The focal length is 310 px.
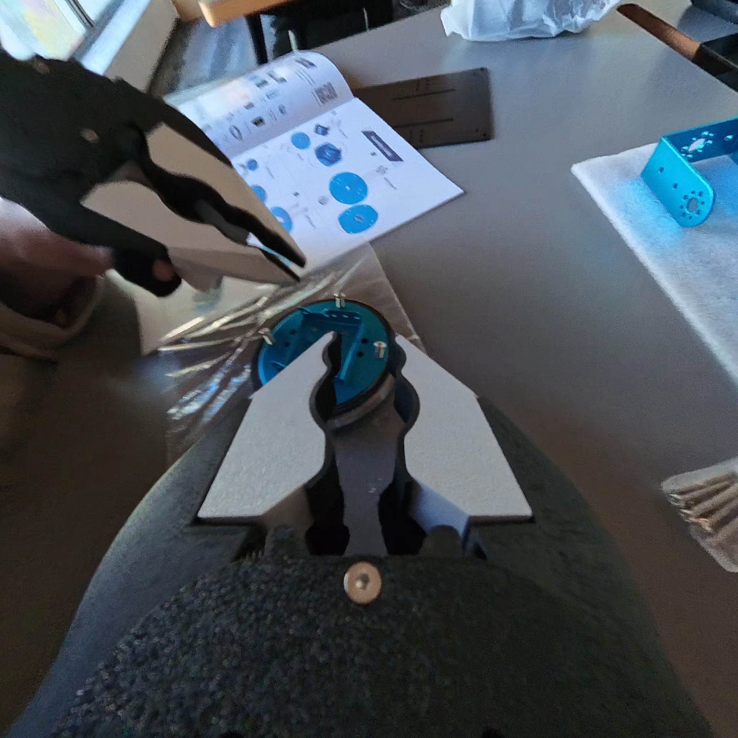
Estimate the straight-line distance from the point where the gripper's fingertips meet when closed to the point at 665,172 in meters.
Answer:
0.231

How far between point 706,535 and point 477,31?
19.84 inches

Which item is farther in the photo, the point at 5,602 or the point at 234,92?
the point at 234,92

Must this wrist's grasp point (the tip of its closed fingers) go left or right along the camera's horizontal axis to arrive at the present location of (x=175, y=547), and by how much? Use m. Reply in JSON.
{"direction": "left", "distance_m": 0.035}

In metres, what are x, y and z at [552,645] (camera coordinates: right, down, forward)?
(0.026, 0.038, 0.043)

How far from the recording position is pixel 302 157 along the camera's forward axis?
31.9 cm

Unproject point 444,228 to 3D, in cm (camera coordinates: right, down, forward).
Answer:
(5.9, -11.0, 24.2)

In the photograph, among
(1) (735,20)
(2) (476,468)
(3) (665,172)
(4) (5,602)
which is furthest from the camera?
(1) (735,20)

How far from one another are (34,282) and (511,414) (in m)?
0.333

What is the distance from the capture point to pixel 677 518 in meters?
0.137

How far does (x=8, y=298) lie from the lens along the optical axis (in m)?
0.228

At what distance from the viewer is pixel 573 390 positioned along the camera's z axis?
169mm

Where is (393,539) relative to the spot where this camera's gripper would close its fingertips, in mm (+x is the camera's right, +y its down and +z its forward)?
(13, 100, 1)

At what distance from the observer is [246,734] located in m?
0.036

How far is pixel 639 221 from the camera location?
20.5cm

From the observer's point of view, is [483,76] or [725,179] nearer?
[725,179]

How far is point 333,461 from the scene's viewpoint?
7.6cm

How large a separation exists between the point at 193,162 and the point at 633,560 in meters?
0.288

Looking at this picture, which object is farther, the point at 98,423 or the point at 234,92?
the point at 234,92

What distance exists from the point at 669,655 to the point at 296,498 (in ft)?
0.535

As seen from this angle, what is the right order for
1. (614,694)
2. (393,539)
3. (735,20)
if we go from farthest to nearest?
1. (735,20)
2. (393,539)
3. (614,694)

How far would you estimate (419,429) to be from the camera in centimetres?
8.3

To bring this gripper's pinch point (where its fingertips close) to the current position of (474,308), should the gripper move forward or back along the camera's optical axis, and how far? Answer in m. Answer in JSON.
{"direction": "forward", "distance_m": 0.053}

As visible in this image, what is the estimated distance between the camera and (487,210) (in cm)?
24.2

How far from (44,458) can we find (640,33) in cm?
64.1

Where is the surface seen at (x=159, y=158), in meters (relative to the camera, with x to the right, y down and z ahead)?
(-0.110, -0.110, 0.162)

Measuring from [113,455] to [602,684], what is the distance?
0.260 metres
